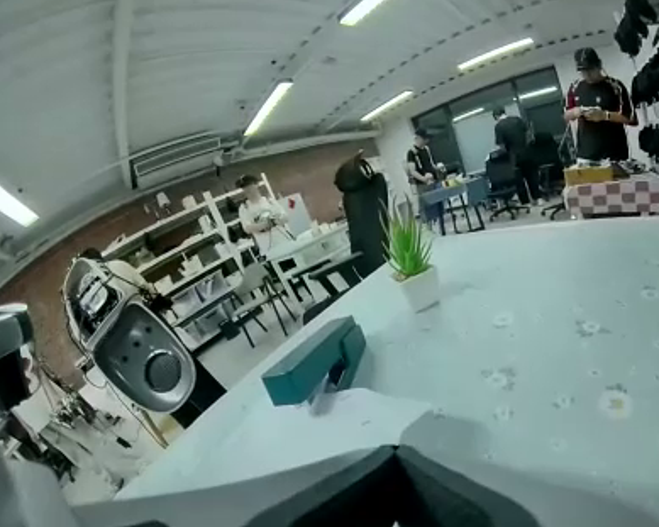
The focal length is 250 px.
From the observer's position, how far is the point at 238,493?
0.493 ft

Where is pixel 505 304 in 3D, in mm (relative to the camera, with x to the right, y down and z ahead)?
(180, 36, 218)

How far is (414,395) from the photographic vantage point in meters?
0.166

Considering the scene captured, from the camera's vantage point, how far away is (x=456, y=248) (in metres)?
0.450

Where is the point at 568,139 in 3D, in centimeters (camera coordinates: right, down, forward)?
(424.9, -268.0, 340.9)

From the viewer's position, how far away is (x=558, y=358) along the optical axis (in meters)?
0.124

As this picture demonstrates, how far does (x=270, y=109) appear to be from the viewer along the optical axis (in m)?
3.324

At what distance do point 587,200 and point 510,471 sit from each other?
1841 millimetres

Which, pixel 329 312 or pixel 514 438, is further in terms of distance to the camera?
pixel 329 312

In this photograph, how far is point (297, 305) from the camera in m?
2.926

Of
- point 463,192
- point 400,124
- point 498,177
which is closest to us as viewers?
point 463,192

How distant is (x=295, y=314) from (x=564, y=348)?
10.215 feet

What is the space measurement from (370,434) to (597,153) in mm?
2436

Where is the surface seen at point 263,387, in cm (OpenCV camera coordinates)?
(-8.7, 14.7, 29.3)

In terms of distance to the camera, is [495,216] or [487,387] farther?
[495,216]

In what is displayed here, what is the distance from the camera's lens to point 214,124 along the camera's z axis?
12.365 feet

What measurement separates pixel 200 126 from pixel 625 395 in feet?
15.208

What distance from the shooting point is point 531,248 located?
1.025 ft

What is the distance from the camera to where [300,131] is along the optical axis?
5.103m

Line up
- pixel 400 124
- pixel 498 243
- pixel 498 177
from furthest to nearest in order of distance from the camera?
pixel 400 124, pixel 498 177, pixel 498 243

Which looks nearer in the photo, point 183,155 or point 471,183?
point 471,183

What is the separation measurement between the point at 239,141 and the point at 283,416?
490.4 centimetres

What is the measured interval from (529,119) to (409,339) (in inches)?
241.93
